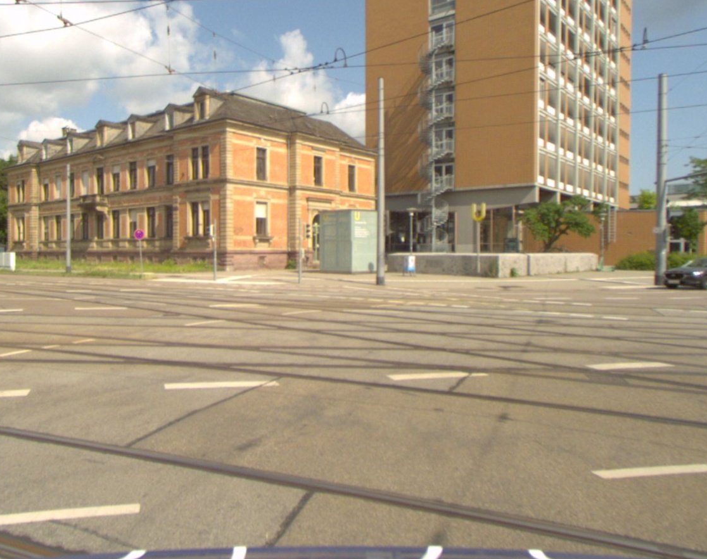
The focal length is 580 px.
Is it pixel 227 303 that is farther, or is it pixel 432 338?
pixel 227 303

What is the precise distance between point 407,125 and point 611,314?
4904 centimetres

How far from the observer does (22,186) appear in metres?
57.3

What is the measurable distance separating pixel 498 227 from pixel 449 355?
2164 inches

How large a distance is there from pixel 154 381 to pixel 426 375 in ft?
12.8

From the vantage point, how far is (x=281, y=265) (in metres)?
45.1

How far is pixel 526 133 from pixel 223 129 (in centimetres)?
3024

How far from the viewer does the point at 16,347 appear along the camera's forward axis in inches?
357

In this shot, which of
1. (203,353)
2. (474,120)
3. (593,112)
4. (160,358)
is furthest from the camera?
(593,112)

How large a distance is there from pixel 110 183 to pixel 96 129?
31.6 feet

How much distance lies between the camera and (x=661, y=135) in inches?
1302

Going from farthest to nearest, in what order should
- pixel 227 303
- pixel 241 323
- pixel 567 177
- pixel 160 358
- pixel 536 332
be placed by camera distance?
pixel 567 177, pixel 227 303, pixel 536 332, pixel 241 323, pixel 160 358

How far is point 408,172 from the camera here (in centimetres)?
6361

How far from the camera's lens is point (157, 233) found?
4633cm

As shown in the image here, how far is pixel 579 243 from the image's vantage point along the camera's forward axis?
59558 millimetres

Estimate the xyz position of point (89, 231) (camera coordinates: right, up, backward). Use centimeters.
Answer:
(-2615, 466, -5257)

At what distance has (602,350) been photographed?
11527 millimetres

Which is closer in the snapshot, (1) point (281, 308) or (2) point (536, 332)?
(2) point (536, 332)

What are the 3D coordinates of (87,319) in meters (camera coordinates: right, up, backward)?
(-6.52, -0.97, -13.06)

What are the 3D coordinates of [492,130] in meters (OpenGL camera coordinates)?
(12.52, 14.38, -58.83)

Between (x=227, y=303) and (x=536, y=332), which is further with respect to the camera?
(x=227, y=303)

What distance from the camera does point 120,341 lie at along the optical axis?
32.7 feet

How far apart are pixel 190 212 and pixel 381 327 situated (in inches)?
1268
